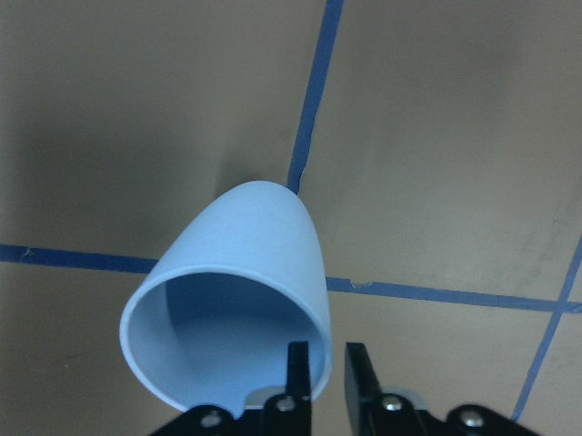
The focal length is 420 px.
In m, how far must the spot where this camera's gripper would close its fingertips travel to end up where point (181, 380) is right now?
0.055

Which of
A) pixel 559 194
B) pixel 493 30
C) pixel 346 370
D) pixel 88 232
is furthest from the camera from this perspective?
pixel 559 194

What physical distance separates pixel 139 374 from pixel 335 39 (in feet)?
0.654

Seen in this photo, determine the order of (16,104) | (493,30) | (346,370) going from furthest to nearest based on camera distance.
(493,30)
(16,104)
(346,370)

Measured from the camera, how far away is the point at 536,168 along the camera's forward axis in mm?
301

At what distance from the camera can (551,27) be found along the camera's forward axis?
0.273 meters

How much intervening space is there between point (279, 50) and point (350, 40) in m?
0.043

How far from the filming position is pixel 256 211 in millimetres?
179

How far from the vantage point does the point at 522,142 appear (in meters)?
0.291

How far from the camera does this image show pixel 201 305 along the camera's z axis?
19.0cm

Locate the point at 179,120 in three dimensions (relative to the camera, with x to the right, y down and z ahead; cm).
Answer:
(-6.4, -5.4, 23.3)

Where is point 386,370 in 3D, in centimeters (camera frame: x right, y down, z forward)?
(6.9, 11.5, 31.7)

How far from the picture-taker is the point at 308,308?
0.459 feet

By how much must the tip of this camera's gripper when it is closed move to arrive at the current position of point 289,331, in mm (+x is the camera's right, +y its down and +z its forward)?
(-14, -6, 31)

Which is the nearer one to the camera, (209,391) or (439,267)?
(209,391)

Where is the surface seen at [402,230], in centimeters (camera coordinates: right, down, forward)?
(7.3, 0.9, 28.7)

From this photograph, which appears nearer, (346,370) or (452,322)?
(346,370)

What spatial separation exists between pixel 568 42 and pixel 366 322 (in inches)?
9.24

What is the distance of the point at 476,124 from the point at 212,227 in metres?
0.201

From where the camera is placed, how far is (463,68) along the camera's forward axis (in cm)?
26.6

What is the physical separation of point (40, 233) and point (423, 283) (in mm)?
247

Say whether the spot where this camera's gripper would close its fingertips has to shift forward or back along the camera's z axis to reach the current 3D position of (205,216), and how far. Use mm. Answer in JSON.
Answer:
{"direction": "forward", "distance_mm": 19}

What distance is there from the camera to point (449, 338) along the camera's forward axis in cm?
32.4

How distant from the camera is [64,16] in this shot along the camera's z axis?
0.207 m

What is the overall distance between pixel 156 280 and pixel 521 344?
321 millimetres

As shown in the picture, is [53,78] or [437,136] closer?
[53,78]

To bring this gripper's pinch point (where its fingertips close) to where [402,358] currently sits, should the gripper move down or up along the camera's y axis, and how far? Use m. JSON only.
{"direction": "down", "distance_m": 0.048}
